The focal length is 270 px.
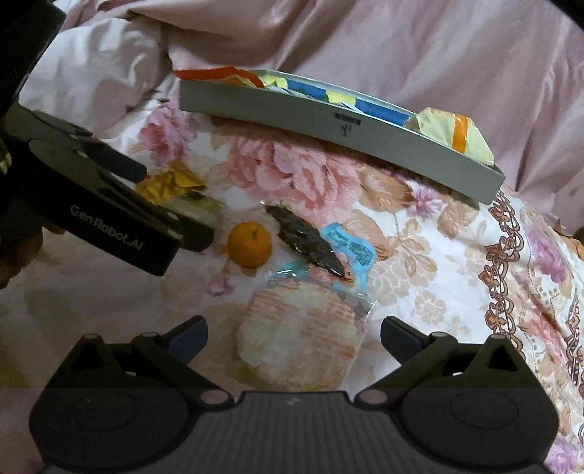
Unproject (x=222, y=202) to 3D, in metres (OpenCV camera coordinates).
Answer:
(-0.069, -0.049, 0.251)

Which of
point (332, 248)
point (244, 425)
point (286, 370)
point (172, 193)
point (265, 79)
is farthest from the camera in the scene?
point (265, 79)

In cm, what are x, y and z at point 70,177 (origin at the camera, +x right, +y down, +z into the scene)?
(-9.4, -3.2, 8.1)

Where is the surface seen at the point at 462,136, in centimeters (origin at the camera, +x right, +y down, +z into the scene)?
(15.4, -10.7, 19.5)

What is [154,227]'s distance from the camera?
0.382ft

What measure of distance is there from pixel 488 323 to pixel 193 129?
379mm

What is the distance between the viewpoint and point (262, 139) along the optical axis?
0.26m

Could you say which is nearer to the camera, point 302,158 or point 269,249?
point 269,249

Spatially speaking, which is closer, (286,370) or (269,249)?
(286,370)

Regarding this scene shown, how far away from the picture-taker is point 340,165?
0.825ft

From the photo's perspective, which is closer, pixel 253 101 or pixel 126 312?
pixel 126 312

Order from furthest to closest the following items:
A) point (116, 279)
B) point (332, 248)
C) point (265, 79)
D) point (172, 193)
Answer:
point (265, 79) → point (172, 193) → point (332, 248) → point (116, 279)

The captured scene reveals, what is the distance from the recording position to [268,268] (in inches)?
8.18

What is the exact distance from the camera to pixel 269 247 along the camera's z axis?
206mm

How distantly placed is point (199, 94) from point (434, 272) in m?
0.29

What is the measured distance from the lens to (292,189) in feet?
0.87

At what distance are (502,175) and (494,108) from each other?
38.4 cm

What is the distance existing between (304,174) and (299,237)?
3.40 inches

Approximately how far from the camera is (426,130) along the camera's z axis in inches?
7.97

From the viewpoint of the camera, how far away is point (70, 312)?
0.14 m

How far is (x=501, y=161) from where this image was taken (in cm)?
47.1

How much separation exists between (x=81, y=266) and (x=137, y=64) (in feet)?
1.03

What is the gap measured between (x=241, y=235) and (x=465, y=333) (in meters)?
0.21
